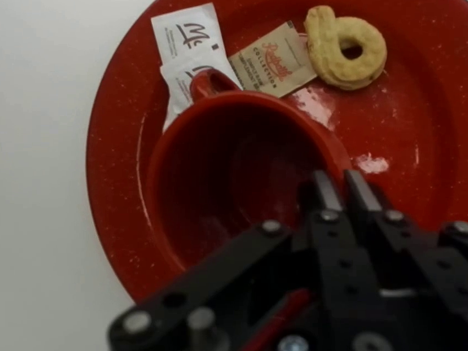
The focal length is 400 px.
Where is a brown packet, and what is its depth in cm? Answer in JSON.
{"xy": [271, 65], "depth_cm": 25.9}
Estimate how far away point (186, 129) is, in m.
0.190
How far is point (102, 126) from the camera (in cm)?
26.5
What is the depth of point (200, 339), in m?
0.085
